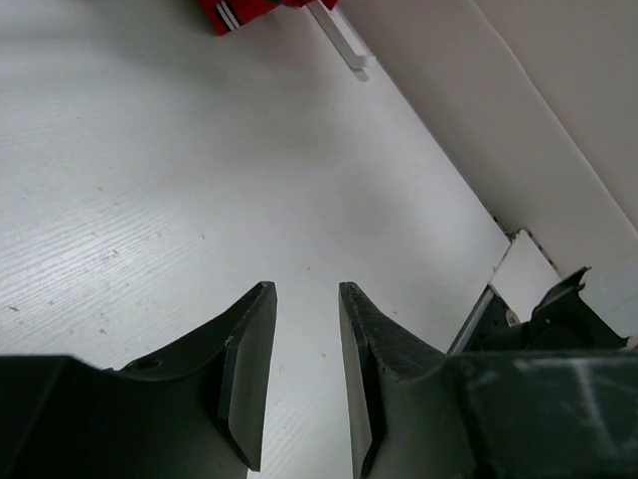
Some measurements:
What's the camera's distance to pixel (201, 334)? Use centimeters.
~9.1 centimeters
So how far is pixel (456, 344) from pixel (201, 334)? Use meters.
~0.405 meters
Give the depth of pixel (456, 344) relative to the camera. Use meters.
~0.440 meters
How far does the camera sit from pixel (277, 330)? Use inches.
~12.8 inches
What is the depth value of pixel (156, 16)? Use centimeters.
~40.4 centimeters
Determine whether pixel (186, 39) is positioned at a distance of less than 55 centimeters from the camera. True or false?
true
